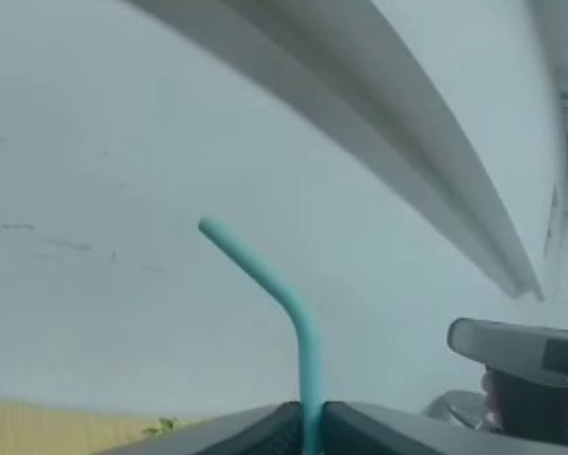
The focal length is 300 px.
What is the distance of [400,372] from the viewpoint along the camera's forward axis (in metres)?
0.88

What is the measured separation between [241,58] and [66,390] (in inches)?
22.97

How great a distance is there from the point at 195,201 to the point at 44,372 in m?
0.34

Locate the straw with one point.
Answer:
(304, 354)

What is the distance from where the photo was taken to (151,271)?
1.388 ft

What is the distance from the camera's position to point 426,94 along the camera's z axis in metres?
0.57

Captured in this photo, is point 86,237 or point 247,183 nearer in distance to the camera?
point 86,237

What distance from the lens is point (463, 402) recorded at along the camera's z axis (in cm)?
99.1

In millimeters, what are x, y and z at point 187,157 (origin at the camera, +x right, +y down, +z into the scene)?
(-144, -106, 442)

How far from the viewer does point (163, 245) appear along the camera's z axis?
1.416 feet

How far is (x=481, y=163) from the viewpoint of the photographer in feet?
2.36

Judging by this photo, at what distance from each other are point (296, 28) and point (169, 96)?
284mm

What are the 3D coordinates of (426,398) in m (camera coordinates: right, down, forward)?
(0.592, 0.707, 1.046)

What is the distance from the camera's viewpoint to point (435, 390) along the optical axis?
110.2 centimetres

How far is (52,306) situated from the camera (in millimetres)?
343

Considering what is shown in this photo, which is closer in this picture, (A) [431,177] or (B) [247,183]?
(B) [247,183]

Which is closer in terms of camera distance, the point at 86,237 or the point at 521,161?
the point at 86,237

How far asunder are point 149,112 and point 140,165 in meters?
0.08
